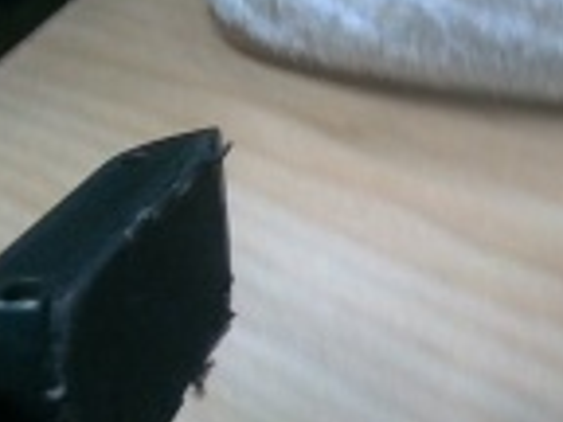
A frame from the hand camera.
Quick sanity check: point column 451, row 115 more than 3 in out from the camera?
yes
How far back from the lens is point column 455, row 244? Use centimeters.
About 18.9 cm.
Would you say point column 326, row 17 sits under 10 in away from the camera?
yes
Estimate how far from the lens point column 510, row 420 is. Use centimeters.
It's roughly 16.2 cm from the lens.
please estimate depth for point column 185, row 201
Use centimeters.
9.2 cm from the camera.
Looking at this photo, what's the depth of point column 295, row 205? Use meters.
0.203 m.
